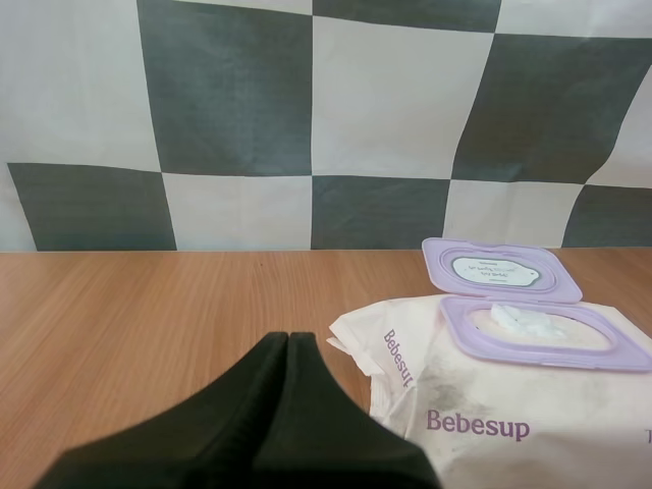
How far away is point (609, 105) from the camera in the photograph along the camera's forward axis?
14.67 inches

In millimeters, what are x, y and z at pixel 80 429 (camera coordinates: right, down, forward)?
(-159, 117, 247)

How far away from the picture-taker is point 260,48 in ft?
1.164

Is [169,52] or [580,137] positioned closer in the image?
[169,52]

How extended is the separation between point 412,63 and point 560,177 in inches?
8.49

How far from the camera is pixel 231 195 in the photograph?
0.416 metres

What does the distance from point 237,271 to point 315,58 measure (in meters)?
0.219

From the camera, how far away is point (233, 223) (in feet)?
1.419

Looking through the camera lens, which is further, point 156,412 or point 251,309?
point 251,309

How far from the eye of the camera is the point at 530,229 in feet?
1.533

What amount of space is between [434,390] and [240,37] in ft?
1.071

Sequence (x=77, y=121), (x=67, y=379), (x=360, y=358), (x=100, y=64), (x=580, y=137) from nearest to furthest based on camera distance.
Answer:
(x=360, y=358)
(x=67, y=379)
(x=100, y=64)
(x=77, y=121)
(x=580, y=137)

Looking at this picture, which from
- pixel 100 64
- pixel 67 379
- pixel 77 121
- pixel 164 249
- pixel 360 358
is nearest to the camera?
pixel 360 358

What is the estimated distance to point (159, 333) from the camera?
32.4 centimetres

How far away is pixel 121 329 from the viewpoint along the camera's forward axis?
326mm

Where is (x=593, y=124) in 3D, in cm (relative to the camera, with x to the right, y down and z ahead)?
(25.5, -11.7, 38.5)

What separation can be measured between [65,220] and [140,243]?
0.079m

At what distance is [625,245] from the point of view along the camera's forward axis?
1.597 feet

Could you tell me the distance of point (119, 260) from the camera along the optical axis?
418 mm

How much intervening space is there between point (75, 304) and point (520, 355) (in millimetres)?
360

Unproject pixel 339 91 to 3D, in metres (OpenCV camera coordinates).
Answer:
(0.006, -0.144, 0.374)

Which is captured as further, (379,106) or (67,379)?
(379,106)

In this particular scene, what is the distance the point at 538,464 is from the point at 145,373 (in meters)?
0.257
